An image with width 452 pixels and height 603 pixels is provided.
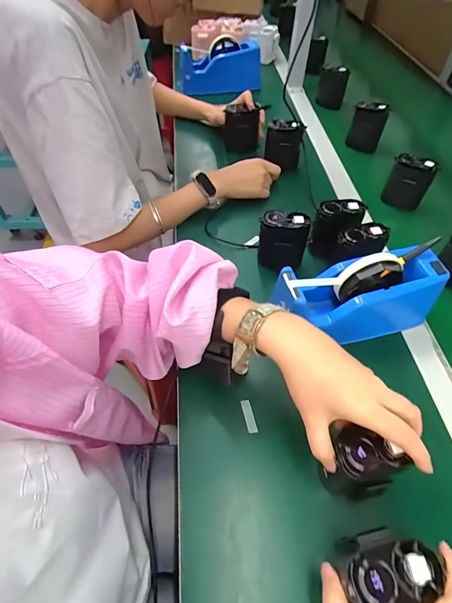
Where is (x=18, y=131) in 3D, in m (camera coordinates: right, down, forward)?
(-0.294, -0.242, 0.493)

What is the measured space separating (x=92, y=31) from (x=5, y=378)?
466 mm

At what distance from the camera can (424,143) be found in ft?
3.91

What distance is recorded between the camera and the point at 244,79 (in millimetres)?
889

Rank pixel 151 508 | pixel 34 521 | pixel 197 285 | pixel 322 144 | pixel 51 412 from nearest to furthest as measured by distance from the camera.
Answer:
pixel 34 521
pixel 51 412
pixel 197 285
pixel 151 508
pixel 322 144

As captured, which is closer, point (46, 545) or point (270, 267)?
point (46, 545)

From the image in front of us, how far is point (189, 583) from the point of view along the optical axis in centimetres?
30.1

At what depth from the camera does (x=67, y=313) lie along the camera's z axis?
27.1 centimetres

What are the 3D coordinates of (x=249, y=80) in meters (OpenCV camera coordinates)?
(0.060, -0.570, 0.896)

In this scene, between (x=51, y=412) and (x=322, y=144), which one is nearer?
(x=51, y=412)

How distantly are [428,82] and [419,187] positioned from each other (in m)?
0.79

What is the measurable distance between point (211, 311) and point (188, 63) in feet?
2.86

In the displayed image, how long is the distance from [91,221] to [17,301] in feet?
0.90

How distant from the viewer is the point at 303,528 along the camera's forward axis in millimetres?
329

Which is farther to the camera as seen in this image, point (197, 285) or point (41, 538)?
point (197, 285)

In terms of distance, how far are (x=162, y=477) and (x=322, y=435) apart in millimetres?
296

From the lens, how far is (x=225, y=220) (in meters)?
0.61

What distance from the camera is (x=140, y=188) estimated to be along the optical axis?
62.6cm

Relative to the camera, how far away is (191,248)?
0.35 metres

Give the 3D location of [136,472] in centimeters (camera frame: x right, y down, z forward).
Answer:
(-12.7, 24.2, 49.0)

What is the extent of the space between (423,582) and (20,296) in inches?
13.72

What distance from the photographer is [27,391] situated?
247mm

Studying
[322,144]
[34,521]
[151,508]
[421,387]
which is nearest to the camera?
[34,521]
